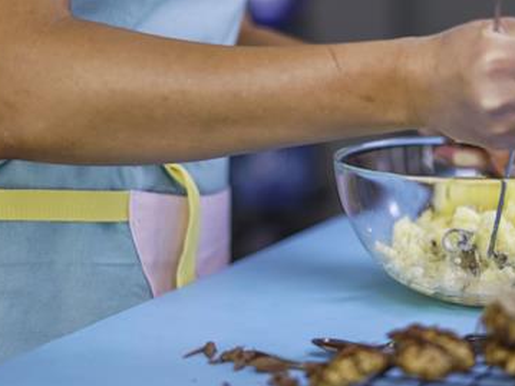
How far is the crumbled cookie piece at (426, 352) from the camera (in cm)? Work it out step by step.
Opposite edges: (391, 354), (475, 355)
Real size: about 5.6 cm
Apparent size = sqrt((475 - 391)^2 + (355 - 354)^2) = 84 px
Focal length: about 1140 px
Depth = focal length * real size / apparent size = 1140 * 5.6 / 84 = 76.0 cm
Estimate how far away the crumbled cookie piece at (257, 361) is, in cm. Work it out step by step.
Opposite edges: (218, 354), (300, 368)
Real size: about 6.2 cm
Apparent size = sqrt((300 - 218)^2 + (368 - 354)^2) = 83 px
Depth = focal length * real size / apparent size = 1140 * 6.2 / 83 = 85.2 cm
